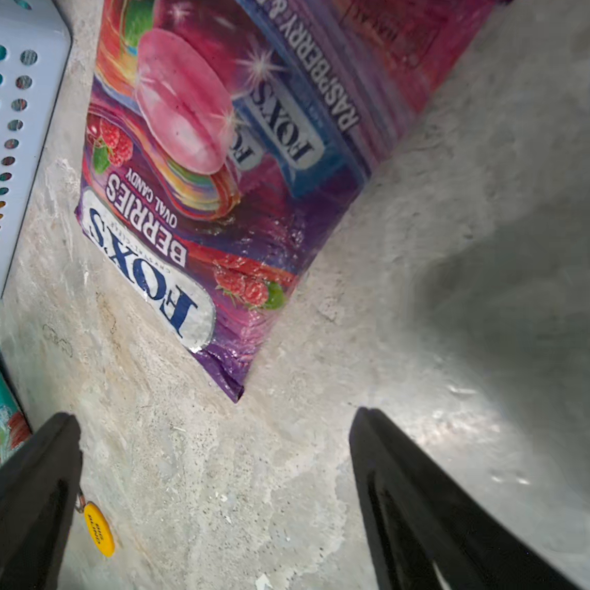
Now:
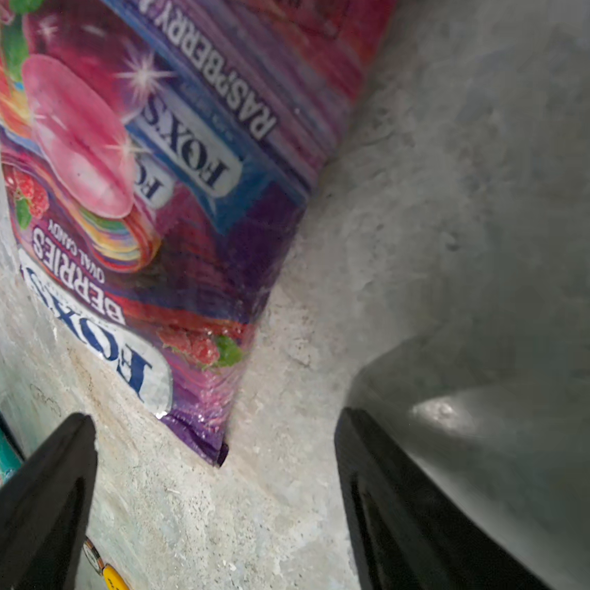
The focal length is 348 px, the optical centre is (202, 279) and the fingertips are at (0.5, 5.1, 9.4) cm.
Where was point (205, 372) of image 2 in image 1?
[251, 312]
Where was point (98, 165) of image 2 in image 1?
[198, 129]
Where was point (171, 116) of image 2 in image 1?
[275, 101]
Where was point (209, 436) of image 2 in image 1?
[236, 371]
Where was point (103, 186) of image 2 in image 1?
[198, 146]
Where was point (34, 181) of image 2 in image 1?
[121, 133]
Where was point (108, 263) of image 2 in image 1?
[184, 211]
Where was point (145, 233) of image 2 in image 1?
[228, 189]
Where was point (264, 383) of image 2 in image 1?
[290, 334]
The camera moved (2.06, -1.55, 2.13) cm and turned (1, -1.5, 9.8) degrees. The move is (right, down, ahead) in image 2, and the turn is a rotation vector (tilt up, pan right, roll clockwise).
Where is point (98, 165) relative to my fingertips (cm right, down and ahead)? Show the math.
In image 1: (198, 129)
Lens distortion: small
With the camera's turn undone = (198, 129) rotated by (-1, 1.5, -9.8) degrees = (182, 138)
Shift in x = 182 - 98 = 84 px
Pixels from centre = 182 - 202 = -20 px
Depth = (focal length * move right - pixels from centre * move ahead) / shift = (348 * 2.06 - (-20) * 2.13) / 84 = (716.88 - (-42.6)) / 84 = 759.48 / 84 = 9.0 cm
Right of the camera ~ -2.7 cm
Down from the camera ~ -2.7 cm
From the fingertips = (right, down, depth) - fingertips = (-2.7, -2.7, 9.0) - (0.5, 5.1, 9.4) = (-3.2, -7.8, -0.4) cm
Is that point where the fingertips would close? no
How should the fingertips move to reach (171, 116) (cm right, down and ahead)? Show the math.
In image 1: (275, 101)
Lens distortion: small
With the camera's turn undone = (275, 101) rotated by (-1, 1.5, -9.8) degrees = (253, 97)
Shift in x = 253 - 171 = 82 px
Pixels from centre = 253 - 202 = 51 px
Depth = (focal length * move right - pixels from centre * move ahead) / shift = (348 * 2.06 - 51 * 2.13) / 82 = (716.88 - 108.63) / 82 = 608.25 / 82 = 7.4 cm
Right of the camera ~ -0.7 cm
Down from the camera ~ -3.2 cm
From the fingertips = (right, down, depth) - fingertips = (-0.7, -3.2, 7.4) - (0.5, 5.1, 9.4) = (-1.2, -8.3, -2.0) cm
Is that point where the fingertips would close? no
